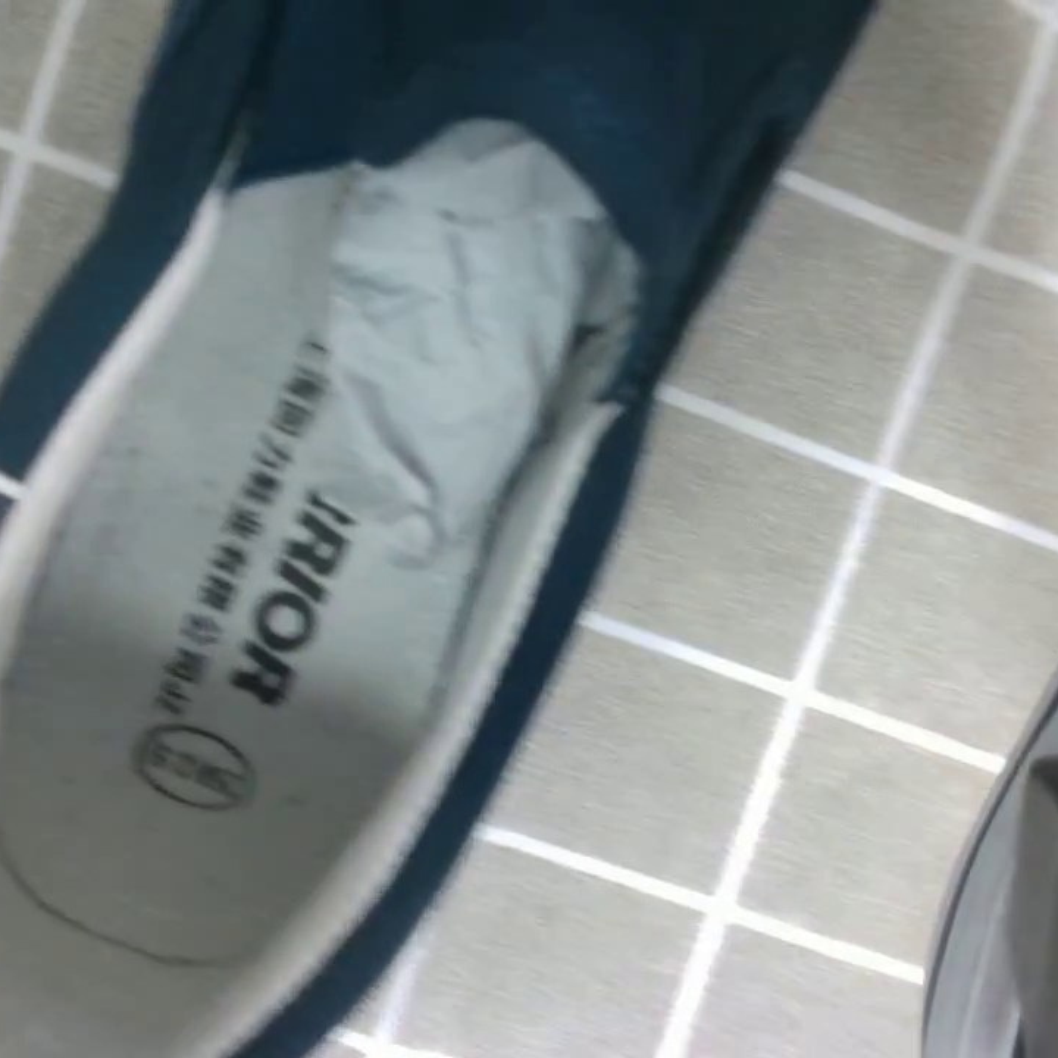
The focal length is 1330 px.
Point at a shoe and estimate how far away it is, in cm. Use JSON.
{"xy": [285, 490], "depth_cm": 20.2}
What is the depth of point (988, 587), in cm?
22.0
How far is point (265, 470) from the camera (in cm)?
20.2
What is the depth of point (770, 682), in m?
0.219
